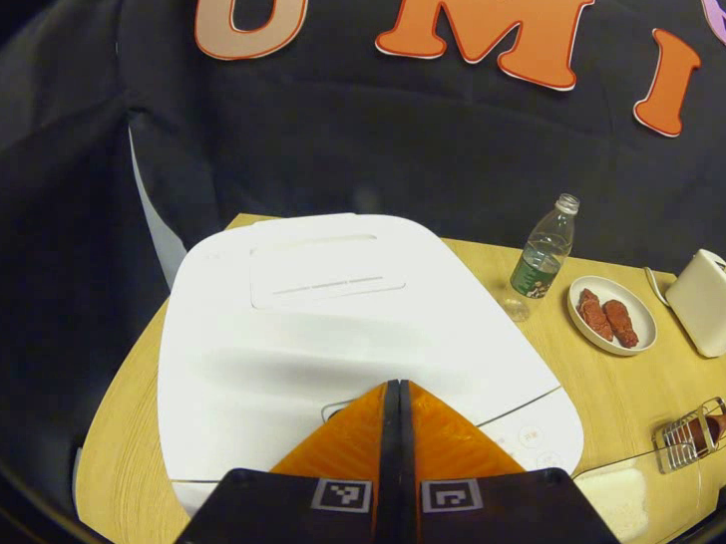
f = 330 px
**Work out how far the plastic bottle near (543, 254) is from the plate near (612, 314).
Options: 24 centimetres | 11 centimetres**
24 centimetres

**I'd like the distance from the camera to the pale wooden counter near (632, 399).
Options: 15 centimetres | 61 centimetres | 30 centimetres**
30 centimetres

**Report the depth value at point (363, 430).
Options: 11 centimetres | 3 centimetres | 2 centimetres | 6 centimetres**
11 centimetres

**Of point (416, 78) and the plastic bottle near (543, 254), which is a longer way from the camera?
Options: the plastic bottle near (543, 254) | point (416, 78)**
point (416, 78)

**Would the plate near (612, 314) be more than 20 centimetres from the camera in this shot?
Options: Yes | No**
Yes

**Would point (449, 99) be more than 80 centimetres from the camera in this shot?
Options: Yes | No**
No

